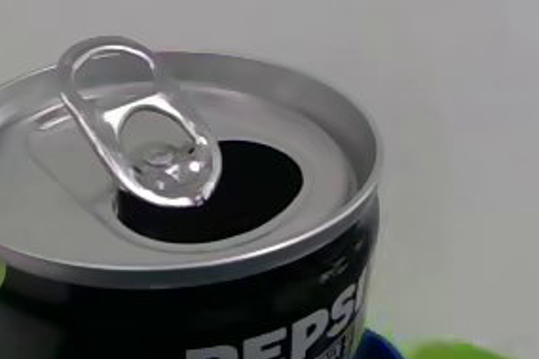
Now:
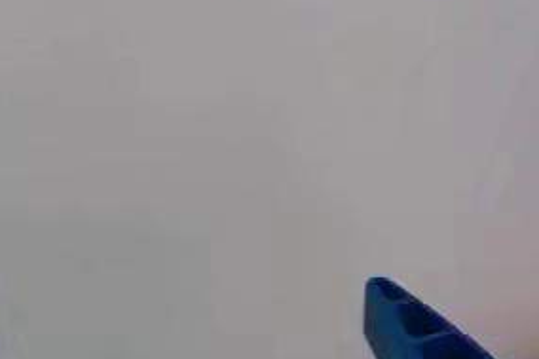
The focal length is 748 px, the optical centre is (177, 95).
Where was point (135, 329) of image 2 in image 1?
out of view
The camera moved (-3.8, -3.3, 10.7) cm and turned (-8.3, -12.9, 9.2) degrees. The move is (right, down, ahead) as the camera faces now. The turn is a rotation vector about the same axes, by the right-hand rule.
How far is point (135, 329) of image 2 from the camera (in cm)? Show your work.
Match in image 1: out of view, so can't triangulate
Depth ≈ 28.4 cm
